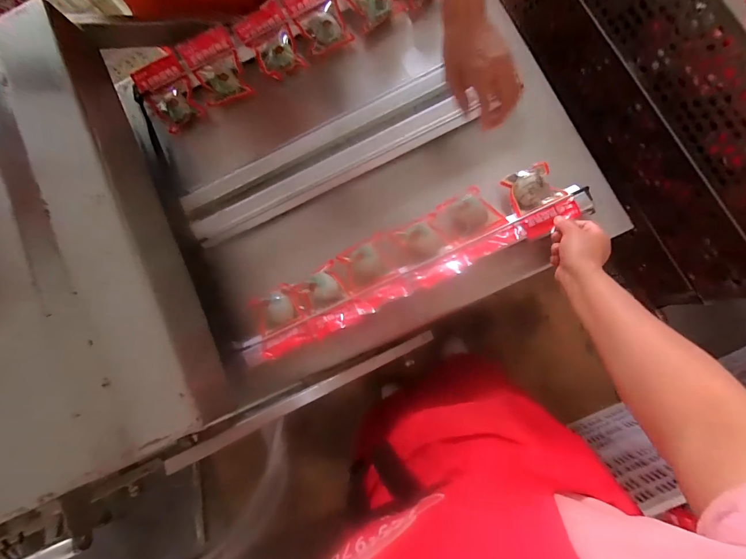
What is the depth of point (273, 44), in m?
0.610
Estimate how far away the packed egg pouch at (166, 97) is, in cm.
63.3
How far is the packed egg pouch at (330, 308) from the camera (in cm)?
57.6
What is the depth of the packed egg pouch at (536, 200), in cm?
55.8
